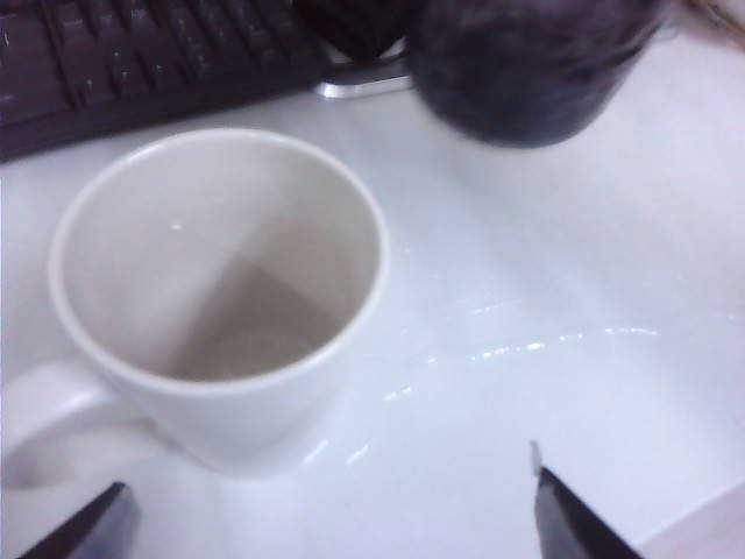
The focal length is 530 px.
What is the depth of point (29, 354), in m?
0.24
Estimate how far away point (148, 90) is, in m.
0.30
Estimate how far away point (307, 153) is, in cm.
15.8
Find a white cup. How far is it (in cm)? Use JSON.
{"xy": [218, 262], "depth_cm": 19.6}
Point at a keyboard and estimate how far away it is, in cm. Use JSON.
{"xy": [91, 66], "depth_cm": 30.5}
